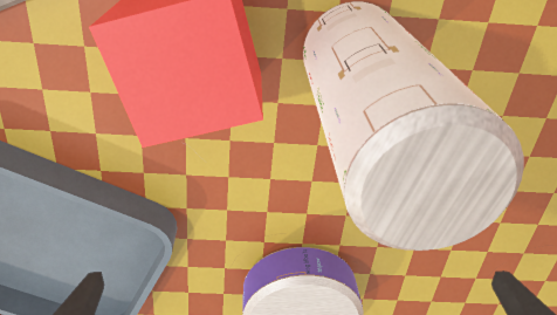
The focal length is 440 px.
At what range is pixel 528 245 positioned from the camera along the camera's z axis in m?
0.332

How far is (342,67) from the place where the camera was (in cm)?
17.0

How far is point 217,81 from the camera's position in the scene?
190 mm

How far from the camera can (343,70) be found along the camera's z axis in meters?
0.167

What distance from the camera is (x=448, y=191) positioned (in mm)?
132

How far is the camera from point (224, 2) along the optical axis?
172 mm

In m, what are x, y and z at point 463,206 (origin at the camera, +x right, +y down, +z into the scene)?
(0.055, 0.014, 0.136)

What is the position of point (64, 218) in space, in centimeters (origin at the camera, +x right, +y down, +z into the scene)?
(-14.5, 4.1, 29.4)

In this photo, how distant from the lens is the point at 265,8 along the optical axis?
0.232 m

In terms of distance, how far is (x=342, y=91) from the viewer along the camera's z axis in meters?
0.158
